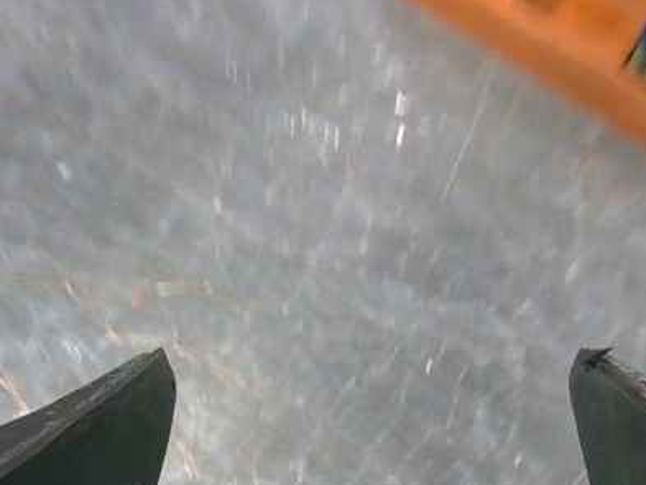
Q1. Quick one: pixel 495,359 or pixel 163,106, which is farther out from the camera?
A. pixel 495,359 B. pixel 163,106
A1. B. pixel 163,106

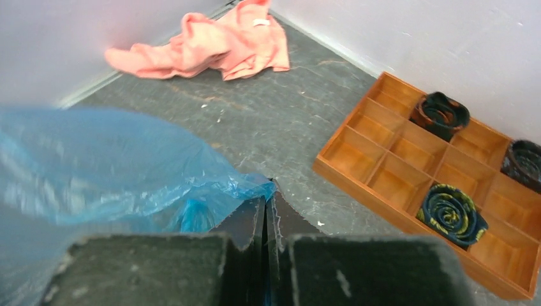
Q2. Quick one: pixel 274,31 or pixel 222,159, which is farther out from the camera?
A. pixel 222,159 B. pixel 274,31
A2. B. pixel 274,31

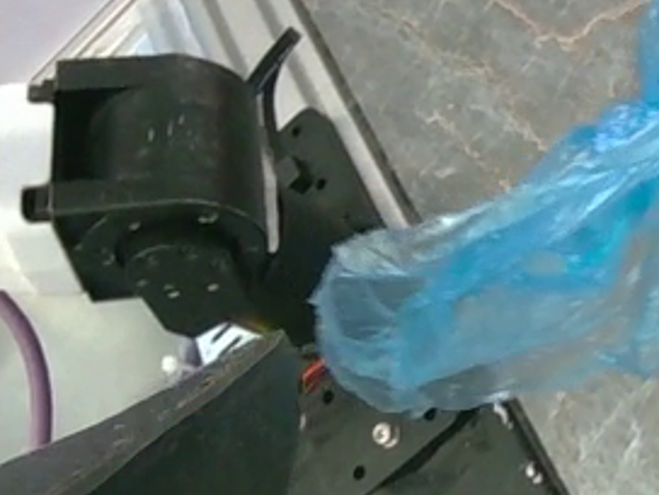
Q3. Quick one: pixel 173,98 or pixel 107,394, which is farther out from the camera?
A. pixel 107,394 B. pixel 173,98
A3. A. pixel 107,394

